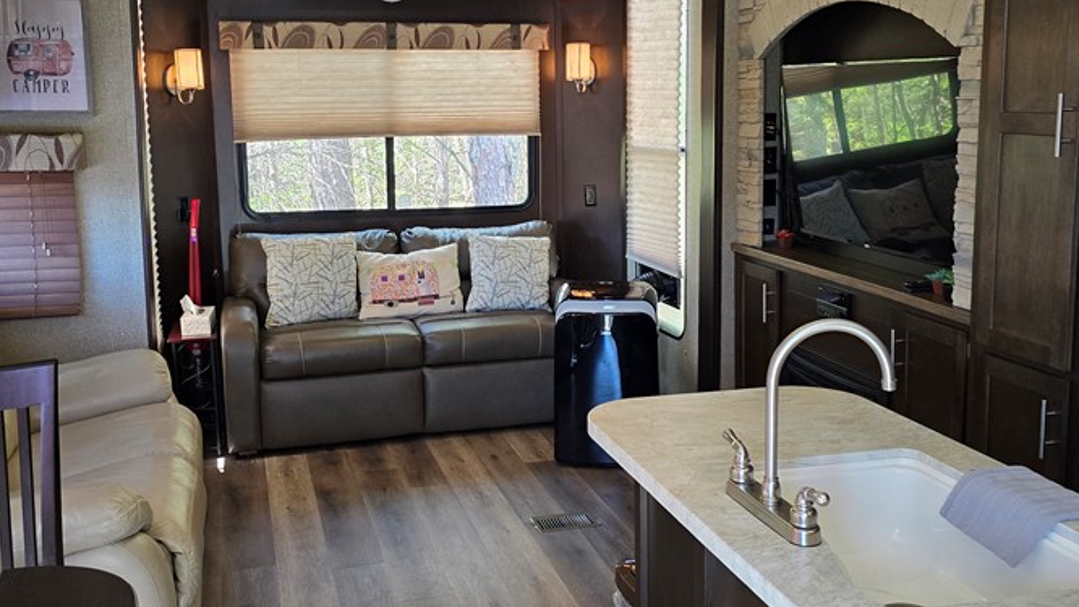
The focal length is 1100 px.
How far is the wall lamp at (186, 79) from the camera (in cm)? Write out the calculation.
Edge pixels: (184, 47), (184, 104)
Real span ≈ 27.3 cm
Span in the image = 104 − 47 = 57 px
Distance from the camera = focal length × real span ÷ span in the image = 1100 × 27.3 ÷ 57 = 526.8 cm
